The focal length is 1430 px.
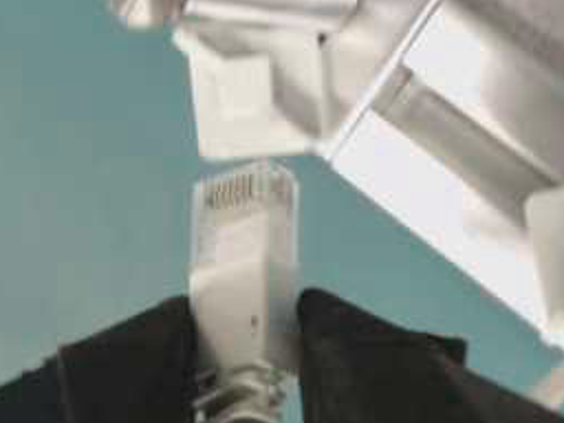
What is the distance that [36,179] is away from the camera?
0.269m

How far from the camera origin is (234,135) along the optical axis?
0.677 ft

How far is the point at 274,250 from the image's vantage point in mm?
158

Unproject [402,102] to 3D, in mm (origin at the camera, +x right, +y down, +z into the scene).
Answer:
(17, -15, 202)

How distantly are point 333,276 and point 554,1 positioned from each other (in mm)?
68

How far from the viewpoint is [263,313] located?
156 mm

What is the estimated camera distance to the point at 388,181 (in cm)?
20.4

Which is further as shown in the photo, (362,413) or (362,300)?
(362,300)

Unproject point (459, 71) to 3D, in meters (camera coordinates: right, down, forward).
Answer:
(0.024, -0.019, 0.198)

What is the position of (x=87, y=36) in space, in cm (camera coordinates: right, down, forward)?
(-3.5, -3.2, 26.1)

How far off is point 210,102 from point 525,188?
46mm

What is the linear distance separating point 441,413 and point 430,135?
0.102 meters

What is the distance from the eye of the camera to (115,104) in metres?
0.260

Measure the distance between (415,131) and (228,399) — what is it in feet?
0.198

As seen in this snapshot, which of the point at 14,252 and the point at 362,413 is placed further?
the point at 14,252

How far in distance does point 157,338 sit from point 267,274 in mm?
27

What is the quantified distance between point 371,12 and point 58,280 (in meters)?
0.097

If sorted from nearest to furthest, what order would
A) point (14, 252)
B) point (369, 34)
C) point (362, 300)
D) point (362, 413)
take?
1. point (362, 413)
2. point (369, 34)
3. point (362, 300)
4. point (14, 252)

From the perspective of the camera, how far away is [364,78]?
202 millimetres

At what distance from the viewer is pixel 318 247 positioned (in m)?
0.245

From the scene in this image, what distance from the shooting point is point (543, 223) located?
19.1 centimetres

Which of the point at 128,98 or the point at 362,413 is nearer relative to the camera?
the point at 362,413

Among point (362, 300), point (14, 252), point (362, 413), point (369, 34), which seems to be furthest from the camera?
point (14, 252)
